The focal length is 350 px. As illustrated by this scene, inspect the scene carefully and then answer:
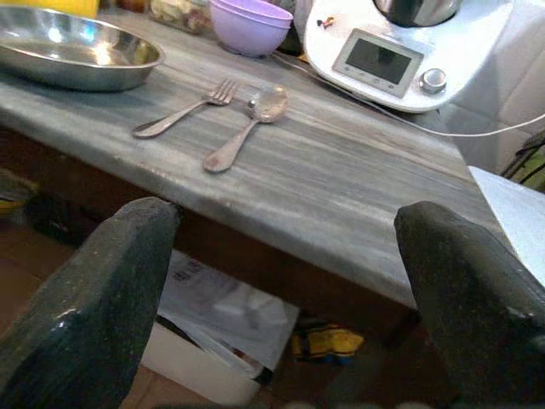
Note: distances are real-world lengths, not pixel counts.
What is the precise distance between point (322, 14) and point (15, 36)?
45.0 centimetres

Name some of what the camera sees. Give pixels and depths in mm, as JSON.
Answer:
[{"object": "fork", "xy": [183, 112], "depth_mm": 306}]

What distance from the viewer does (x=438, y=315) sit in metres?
0.08

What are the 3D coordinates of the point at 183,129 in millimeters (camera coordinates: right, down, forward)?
(-76, -60, 291)

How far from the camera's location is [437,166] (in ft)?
1.38

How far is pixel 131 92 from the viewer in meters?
0.32

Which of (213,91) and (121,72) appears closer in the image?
(121,72)

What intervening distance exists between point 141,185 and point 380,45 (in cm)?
49.5

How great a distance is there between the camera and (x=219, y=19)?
0.57m

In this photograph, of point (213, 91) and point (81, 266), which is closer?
point (81, 266)

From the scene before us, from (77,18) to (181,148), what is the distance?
21.8 centimetres

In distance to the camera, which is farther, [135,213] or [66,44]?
[66,44]

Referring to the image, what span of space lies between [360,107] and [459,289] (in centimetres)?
49.7

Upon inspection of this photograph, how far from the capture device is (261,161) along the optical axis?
28.5 cm

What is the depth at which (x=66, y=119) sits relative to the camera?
249mm

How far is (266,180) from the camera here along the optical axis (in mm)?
263

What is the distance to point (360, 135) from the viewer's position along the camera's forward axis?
431 mm

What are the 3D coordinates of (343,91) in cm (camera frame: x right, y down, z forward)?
(11.7, -18.2, 57.6)
